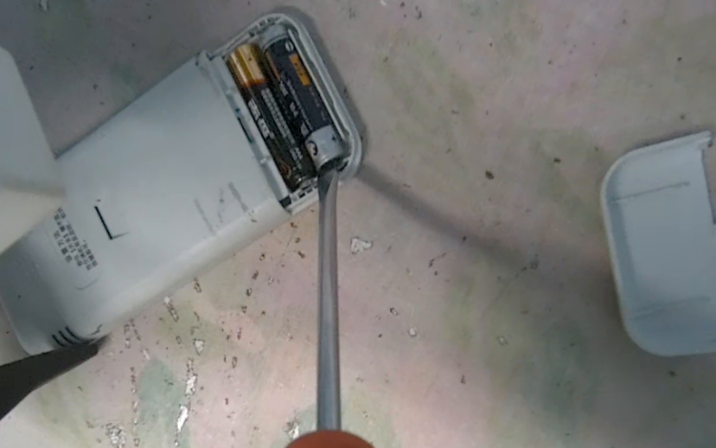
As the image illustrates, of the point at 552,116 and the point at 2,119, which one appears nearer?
the point at 2,119

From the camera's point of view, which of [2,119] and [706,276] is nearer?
[2,119]

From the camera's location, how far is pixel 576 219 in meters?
0.185

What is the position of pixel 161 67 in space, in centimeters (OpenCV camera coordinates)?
(-6.8, -4.9, 20.8)

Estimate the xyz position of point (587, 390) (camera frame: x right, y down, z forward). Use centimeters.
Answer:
(7.0, 4.9, 18.0)

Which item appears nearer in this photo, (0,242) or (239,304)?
(0,242)

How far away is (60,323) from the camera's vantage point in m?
0.192

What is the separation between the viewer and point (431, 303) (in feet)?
0.617

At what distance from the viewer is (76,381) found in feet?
0.669

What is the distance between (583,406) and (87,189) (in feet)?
0.561

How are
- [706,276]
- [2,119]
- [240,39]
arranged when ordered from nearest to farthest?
[2,119]
[706,276]
[240,39]

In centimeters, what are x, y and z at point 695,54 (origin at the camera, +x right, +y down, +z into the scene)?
(9.6, -4.3, 18.4)

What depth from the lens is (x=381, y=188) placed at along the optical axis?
0.635ft

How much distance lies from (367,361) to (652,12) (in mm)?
128

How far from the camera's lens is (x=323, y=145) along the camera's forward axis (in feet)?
0.634

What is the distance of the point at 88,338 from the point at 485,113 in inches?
5.85

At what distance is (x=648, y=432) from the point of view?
176mm

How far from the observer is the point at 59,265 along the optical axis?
0.629ft

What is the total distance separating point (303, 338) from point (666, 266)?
112 millimetres

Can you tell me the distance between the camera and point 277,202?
0.188 m

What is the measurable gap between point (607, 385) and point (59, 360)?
17.1cm

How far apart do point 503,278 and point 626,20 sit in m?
0.078

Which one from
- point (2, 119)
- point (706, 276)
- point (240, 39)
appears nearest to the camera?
point (2, 119)
